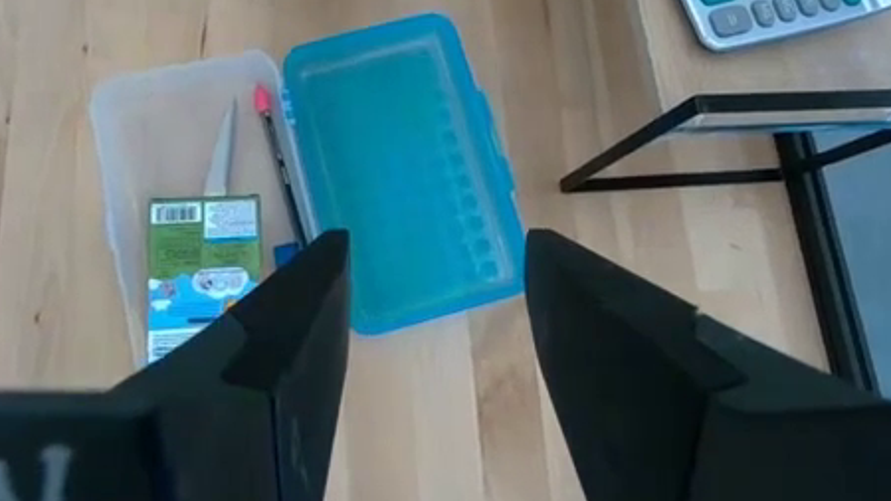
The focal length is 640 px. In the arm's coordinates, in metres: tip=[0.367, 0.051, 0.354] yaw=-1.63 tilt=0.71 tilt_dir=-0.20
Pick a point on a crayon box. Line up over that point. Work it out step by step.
Crayon box: pixel (197, 276)
Going straight down, the gripper lands at: (318, 357)
Offset right in the picture ~ -0.082 m
Offset up in the picture ~ 0.047 m
Picture right, in the arm's axes = (cos(yaw), sin(yaw)) = (cos(-1.63), sin(-1.63)) = (-0.059, -0.998)
Picture up, in the arm's axes = (-sin(yaw), cos(yaw)) = (0.998, -0.059)
Move = offset right * picture right + offset up * picture up = -0.082 * (-0.059, -0.998) + 0.047 * (0.998, -0.059) = (0.052, 0.079) m
New position = tip + move = (0.367, 0.051) + (0.052, 0.079) = (0.419, 0.130) m
Length of the move = sqrt(0.052**2 + 0.079**2) = 0.095 m
Lined up to begin with (within 0.02 m)? 0.095 >= 0.02, so no
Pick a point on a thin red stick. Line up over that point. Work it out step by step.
Thin red stick: pixel (276, 171)
Going straight down, the gripper lands at: (318, 357)
Offset right in the picture ~ -0.036 m
Offset up in the picture ~ 0.132 m
Picture right, in the arm's axes = (cos(yaw), sin(yaw)) = (cos(-1.63), sin(-1.63)) = (-0.059, -0.998)
Picture up, in the arm's axes = (-sin(yaw), cos(yaw)) = (0.998, -0.059)
Move = offset right * picture right + offset up * picture up = -0.036 * (-0.059, -0.998) + 0.132 * (0.998, -0.059) = (0.134, 0.028) m
New position = tip + move = (0.367, 0.051) + (0.134, 0.028) = (0.501, 0.079) m
Length of the move = sqrt(0.134**2 + 0.028**2) = 0.137 m
Lined up to begin with (within 0.02 m)? 0.137 >= 0.02, so no
